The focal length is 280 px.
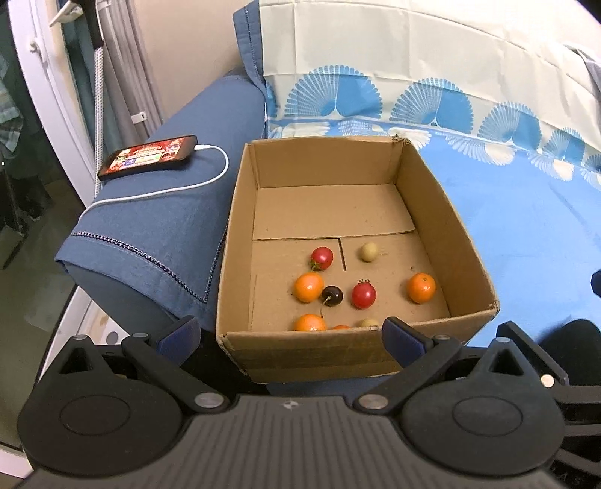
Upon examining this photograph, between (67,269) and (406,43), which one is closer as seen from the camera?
(67,269)

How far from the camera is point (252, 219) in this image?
0.452 meters

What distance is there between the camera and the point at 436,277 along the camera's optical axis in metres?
0.369

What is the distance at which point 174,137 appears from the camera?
16.94 inches

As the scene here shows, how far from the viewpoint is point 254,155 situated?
46.2cm

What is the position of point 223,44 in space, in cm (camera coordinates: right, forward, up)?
(-24.4, 75.7, 71.9)

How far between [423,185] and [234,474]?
443 mm

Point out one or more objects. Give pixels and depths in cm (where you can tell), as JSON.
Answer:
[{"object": "phone", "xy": [148, 155], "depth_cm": 36.4}, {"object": "white charging cable", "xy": [180, 189]}, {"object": "open cardboard box", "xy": [432, 211], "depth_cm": 37.3}, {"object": "dark cherry", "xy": [332, 295], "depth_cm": 34.3}]

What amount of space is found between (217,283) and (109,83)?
735mm

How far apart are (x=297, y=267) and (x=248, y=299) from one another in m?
0.086

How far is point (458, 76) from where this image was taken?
0.581 metres

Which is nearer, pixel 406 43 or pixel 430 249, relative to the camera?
pixel 430 249

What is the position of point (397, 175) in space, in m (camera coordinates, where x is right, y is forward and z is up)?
(0.197, 0.492, 0.145)

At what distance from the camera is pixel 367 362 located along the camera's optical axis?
27.0 centimetres

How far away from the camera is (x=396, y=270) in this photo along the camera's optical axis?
15.18 inches

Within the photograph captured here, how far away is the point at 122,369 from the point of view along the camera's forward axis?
80 millimetres

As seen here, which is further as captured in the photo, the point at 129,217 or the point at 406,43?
the point at 406,43

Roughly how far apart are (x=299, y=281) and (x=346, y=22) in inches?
27.03
